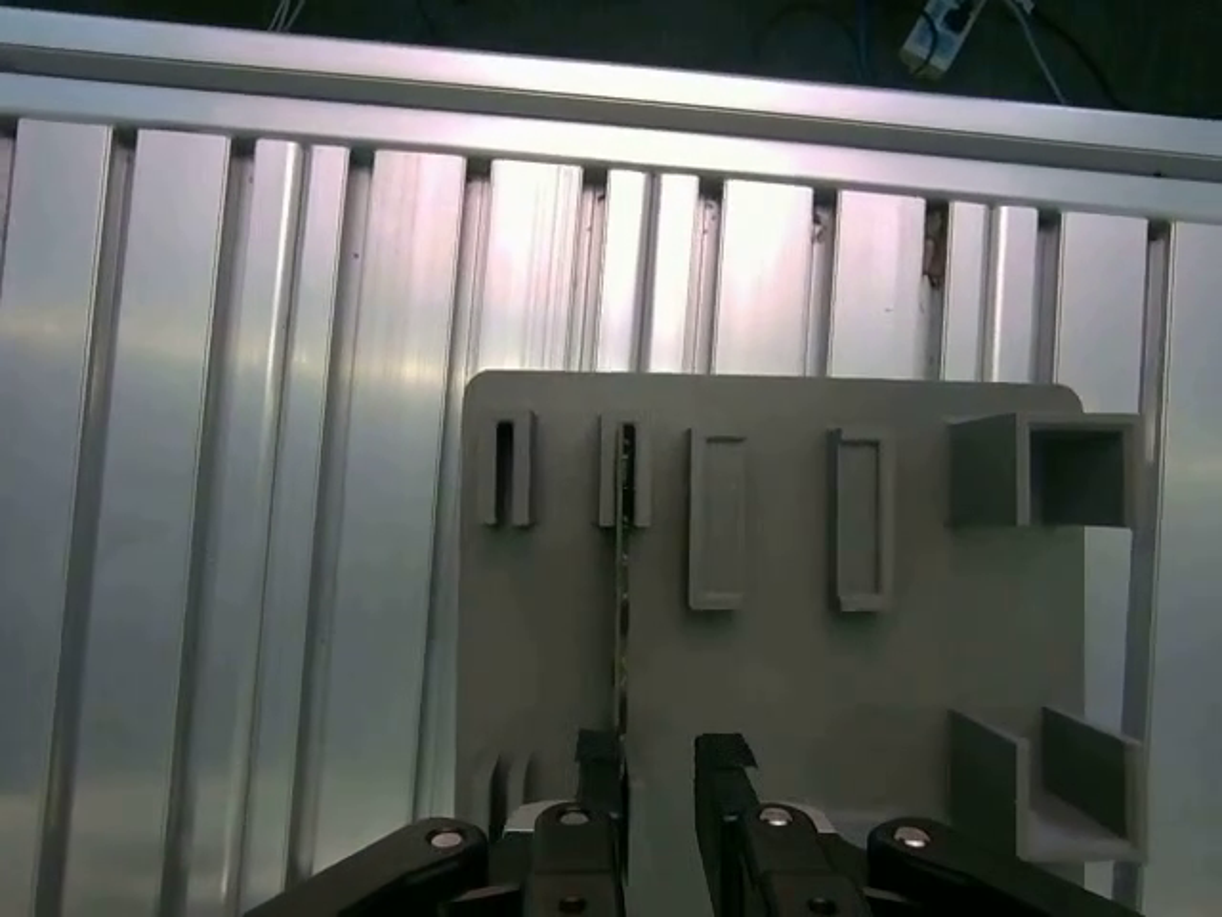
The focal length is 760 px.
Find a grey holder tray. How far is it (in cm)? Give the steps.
Position in the image: (854, 587)
Endpoints: (461, 642), (1083, 642)
Size in pixels = 1083 - 461 = 622 px
Actual size ≈ 20.6 cm
Distance = focal length × actual size / size in pixels = 760 × 20.6 / 622 = 25.2 cm
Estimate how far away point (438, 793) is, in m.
0.25
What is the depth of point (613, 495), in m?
0.24
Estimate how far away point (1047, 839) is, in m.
0.21
